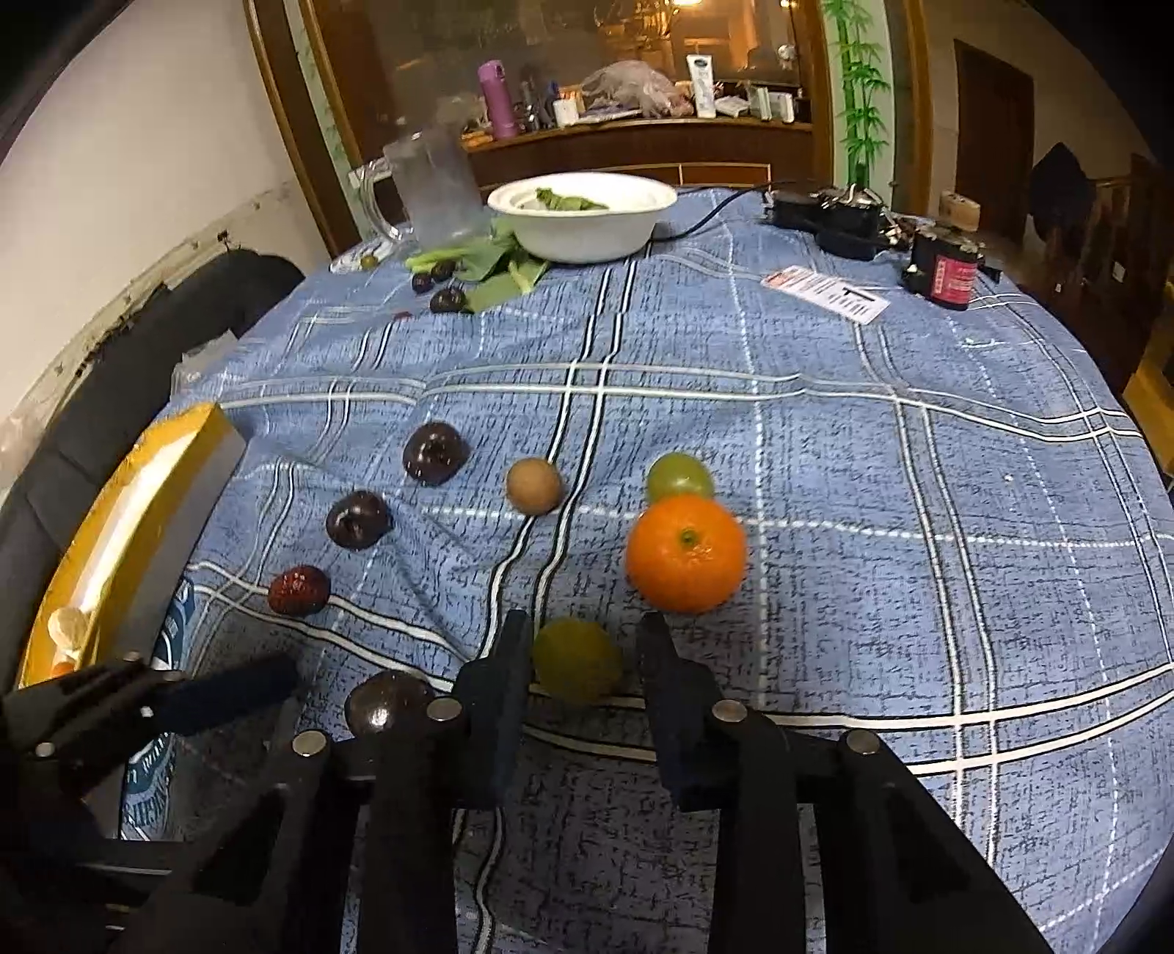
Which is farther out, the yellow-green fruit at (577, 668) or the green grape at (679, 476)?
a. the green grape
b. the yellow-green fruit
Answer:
a.
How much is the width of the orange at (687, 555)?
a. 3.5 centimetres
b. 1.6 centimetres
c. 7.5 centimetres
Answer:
a.
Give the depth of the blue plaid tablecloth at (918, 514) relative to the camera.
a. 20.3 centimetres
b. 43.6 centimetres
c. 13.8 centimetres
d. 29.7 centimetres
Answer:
c.
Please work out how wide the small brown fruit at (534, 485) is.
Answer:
2.2 centimetres
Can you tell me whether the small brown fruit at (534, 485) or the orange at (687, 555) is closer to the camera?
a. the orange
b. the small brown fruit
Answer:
a.
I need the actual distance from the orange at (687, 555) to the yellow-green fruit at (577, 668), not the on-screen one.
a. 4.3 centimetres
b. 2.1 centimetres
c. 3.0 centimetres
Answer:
a.
